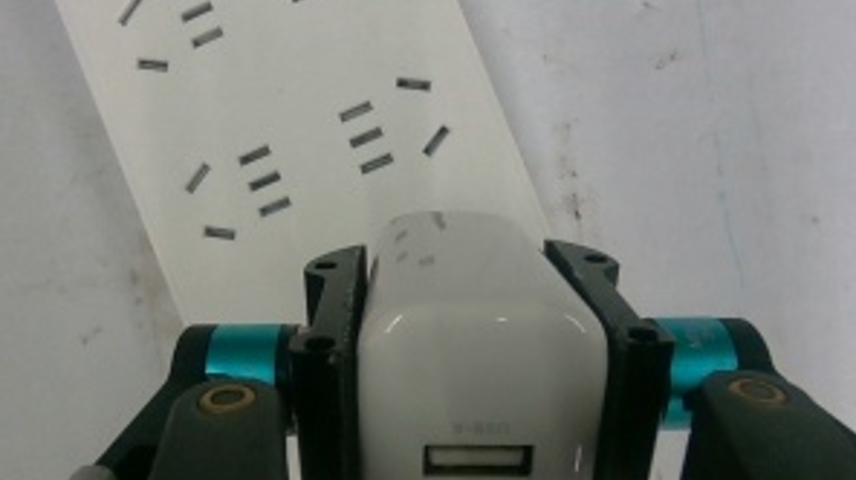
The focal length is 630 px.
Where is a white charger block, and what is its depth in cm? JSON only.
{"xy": [472, 406], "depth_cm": 8.3}
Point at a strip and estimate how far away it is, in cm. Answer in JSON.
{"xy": [253, 157], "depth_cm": 14.4}
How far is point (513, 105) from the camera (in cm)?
16.8
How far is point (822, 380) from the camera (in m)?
0.164
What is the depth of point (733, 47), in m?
0.163
